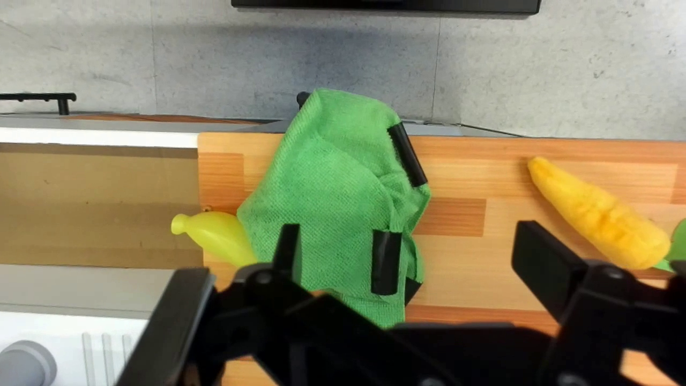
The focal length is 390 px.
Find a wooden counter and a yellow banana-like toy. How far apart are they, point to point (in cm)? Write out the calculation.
Wooden counter: at (461, 257), depth ≈ 30.4 cm
Yellow banana-like toy: at (220, 236), depth ≈ 29.9 cm
Difference across the image ≈ 18.6 cm
Depth difference = 30.4 − 29.9 = 0.5 cm
Total distance = √(difference across the image² + depth difference²) = √(18.6² + 0.5²) = 18.6 cm
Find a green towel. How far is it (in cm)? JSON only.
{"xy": [332, 188], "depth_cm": 27.2}
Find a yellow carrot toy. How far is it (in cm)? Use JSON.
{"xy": [600, 214], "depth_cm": 25.3}
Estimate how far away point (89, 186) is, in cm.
41.9
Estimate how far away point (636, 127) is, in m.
0.800
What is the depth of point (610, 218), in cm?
25.1
